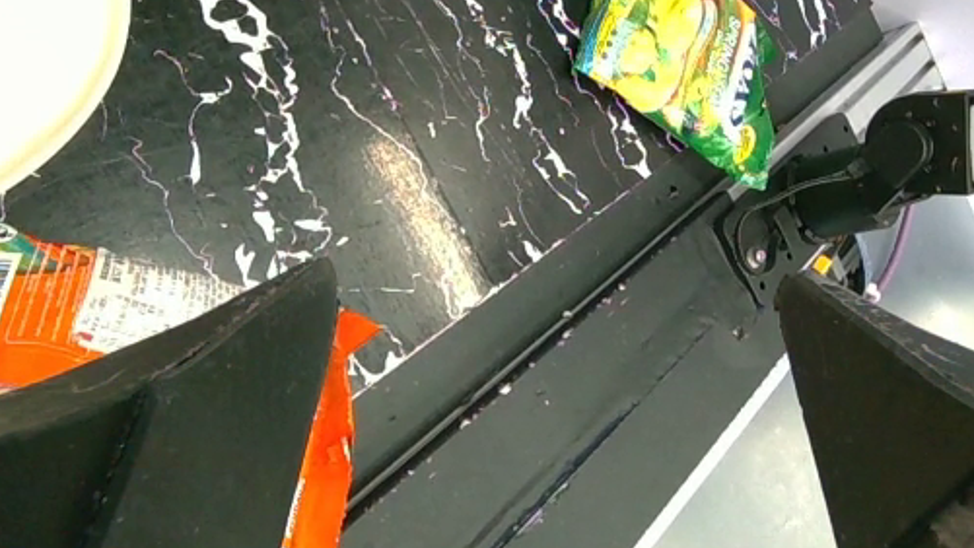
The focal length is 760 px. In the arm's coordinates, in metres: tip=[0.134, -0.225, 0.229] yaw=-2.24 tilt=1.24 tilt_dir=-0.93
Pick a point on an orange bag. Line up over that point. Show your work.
Orange bag: pixel (35, 308)
Spot straight below the gripper: (244, 340)
Offset right in the picture: about -0.077 m
Offset up in the picture: about 0.004 m
Picture right, in the arm's axes = (cos(yaw), sin(yaw)) = (cos(-2.24), sin(-2.24)) = (-0.620, -0.784)
Picture up, in the arm's axes = (-sin(yaw), cos(yaw)) = (0.784, -0.620)
Move = offset right * picture right + offset up * picture up = -0.077 * (-0.620, -0.784) + 0.004 * (0.784, -0.620) = (0.051, 0.058) m
Target = tip + move = (0.134, -0.225) + (0.051, 0.058) = (0.185, -0.167) m
Length of the move = sqrt(0.051^2 + 0.058^2) = 0.077 m
Already lined up (within 0.02 m)? 0.077 >= 0.02, so no
